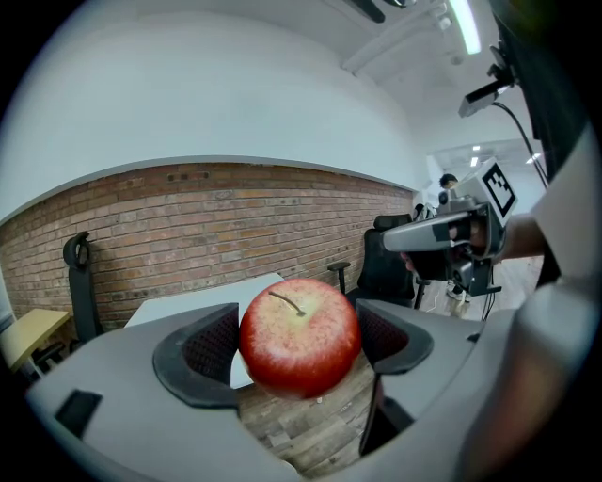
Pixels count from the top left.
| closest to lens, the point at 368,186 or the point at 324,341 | The point at 324,341 |
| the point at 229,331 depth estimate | 2.9 inches |
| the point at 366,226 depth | 53.2 inches |
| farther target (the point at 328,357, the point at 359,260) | The point at 359,260 |
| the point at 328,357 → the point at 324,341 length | 0.4 inches |
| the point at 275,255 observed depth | 34.3 inches |
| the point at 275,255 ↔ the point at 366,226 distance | 38.6 inches |
